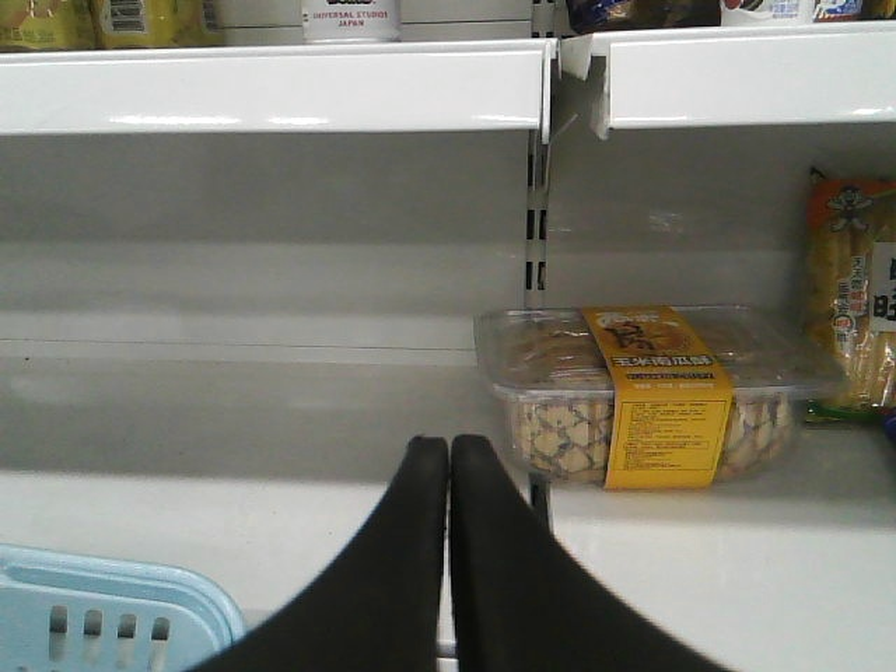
1. The yellow label near 674,385 would fall on which page of a book spread, left or right, if the image is printed mirrored?
left
2. Seen from the camera, to align the gripper with the yellow label near 674,385, should I move the gripper right or left?
right
3. In photo terms, if a rope tied to the basket near 76,612 is pulled leftwards, does the basket near 76,612 move away from the centre or toward the centre?
away from the centre
4. To tow the basket near 76,612 toward the nearer side edge of the picture, do you pull it left?
yes
